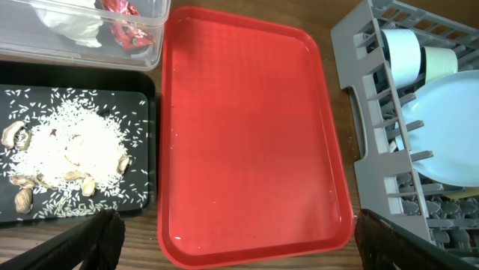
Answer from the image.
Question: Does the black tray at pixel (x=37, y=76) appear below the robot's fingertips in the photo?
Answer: no

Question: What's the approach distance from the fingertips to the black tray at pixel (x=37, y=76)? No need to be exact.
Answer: 23 cm

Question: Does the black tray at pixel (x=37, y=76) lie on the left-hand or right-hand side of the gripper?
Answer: left

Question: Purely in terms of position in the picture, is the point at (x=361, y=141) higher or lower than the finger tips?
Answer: higher

